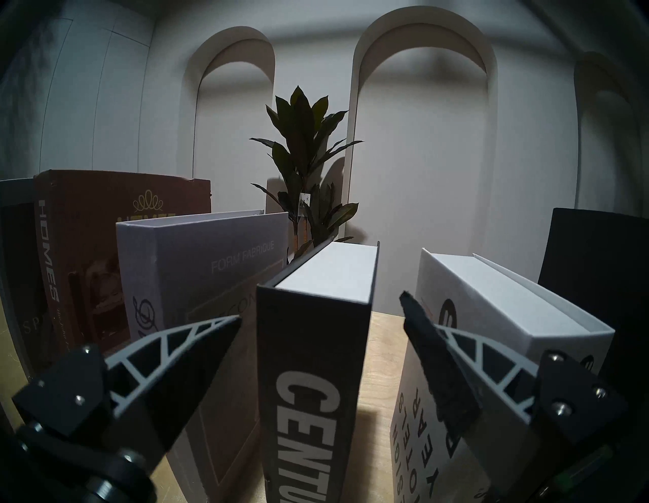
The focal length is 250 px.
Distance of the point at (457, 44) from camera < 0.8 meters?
Nope.
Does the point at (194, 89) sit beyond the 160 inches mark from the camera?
Nope.
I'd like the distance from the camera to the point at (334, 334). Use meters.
0.094 meters.
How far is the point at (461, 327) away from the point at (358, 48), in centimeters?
170.5 centimeters.
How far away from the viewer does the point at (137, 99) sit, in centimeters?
166.1 centimeters.
